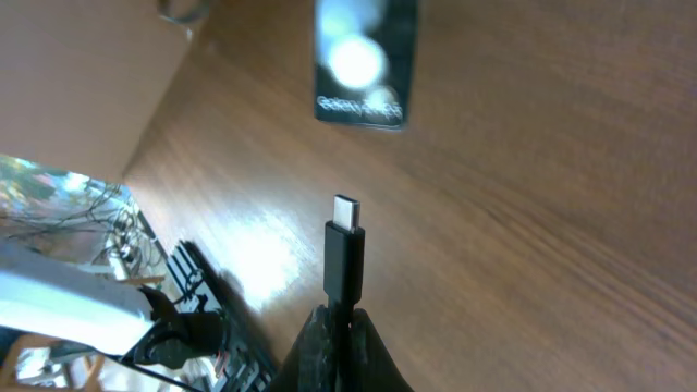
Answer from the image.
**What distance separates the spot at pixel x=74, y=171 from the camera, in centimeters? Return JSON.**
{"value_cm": 79.0}

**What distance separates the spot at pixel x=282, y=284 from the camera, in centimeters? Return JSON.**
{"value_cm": 50.4}

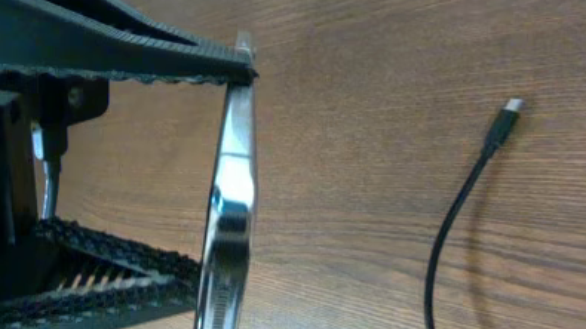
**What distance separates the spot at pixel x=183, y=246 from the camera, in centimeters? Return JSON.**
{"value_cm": 42.1}

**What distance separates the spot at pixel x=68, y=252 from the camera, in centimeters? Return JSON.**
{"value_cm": 17.1}

